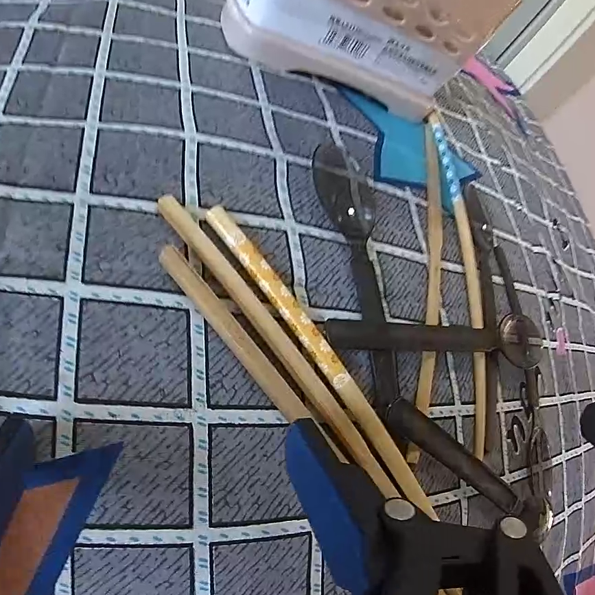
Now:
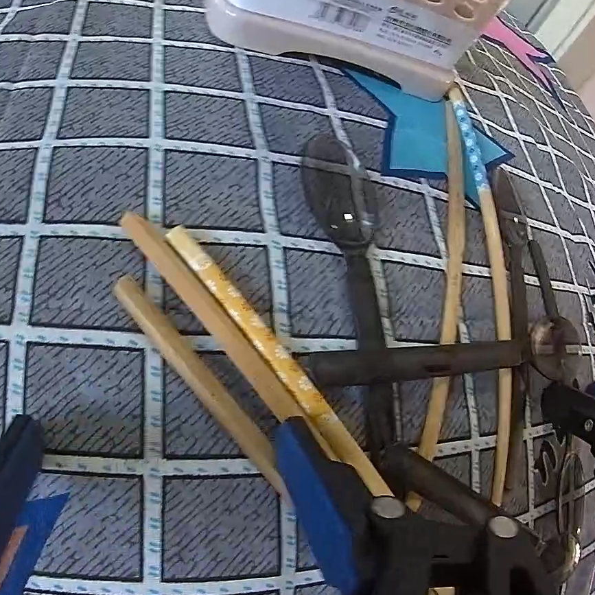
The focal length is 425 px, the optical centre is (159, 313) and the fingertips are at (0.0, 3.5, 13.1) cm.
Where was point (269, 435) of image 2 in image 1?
[296, 391]
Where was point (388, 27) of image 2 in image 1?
[385, 56]
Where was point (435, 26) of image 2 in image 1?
[424, 58]
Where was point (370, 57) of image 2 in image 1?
[364, 81]
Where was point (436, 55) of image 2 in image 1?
[421, 84]
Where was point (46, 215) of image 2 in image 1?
[93, 187]
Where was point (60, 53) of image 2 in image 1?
[96, 47]
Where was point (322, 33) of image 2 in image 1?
[326, 56]
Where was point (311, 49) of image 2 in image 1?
[315, 70]
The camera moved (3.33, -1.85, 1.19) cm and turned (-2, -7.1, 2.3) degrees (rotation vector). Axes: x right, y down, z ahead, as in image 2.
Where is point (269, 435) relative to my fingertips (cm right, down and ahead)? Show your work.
Same point in image 1: (296, 391)
Lens distortion: small
Corrected for the turn = (296, 391) rotated by (2, 7.1, -2.3) degrees = (359, 372)
Shift in x = 359 - 269 = 90 px
Pixels from centre = 359 - 159 = 200 px
Depth = (focal length * move right - pixels from centre * move ahead) / shift = (425 * 3.33 - 200 * 1.19) / 90 = (1415.25 - 238) / 90 = 1177.25 / 90 = 13.1 cm
Right of the camera ≈ 3.6 cm
Down from the camera ≈ 4.0 cm
Offset = (right, down, depth) - fingertips = (3.6, 4.0, 13.1) - (0.0, 3.5, 13.1) = (3.6, 0.5, 0.0) cm
Between the fingers? maybe
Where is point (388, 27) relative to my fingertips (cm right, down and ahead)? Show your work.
Same point in image 1: (385, 56)
Lens distortion: large, but it has little effect on this depth
Corrected for the turn = (385, 56) rotated by (2, 7.1, -2.3) degrees = (452, 3)
Shift in x = 452 - 388 = 64 px
Pixels from centre = 452 - 159 = 293 px
Depth = (focal length * move right - pixels from centre * move ahead) / shift = (425 * 3.33 - 293 * 1.19) / 64 = (1415.25 - 348.67) / 64 = 1066.58 / 64 = 16.7 cm
Right of the camera ≈ 12.5 cm
Down from the camera ≈ -15.6 cm
Offset = (right, down, depth) - fingertips = (12.5, -15.6, 16.7) - (0.0, 3.5, 13.1) = (12.5, -19.1, 3.6) cm
Between the fingers? no
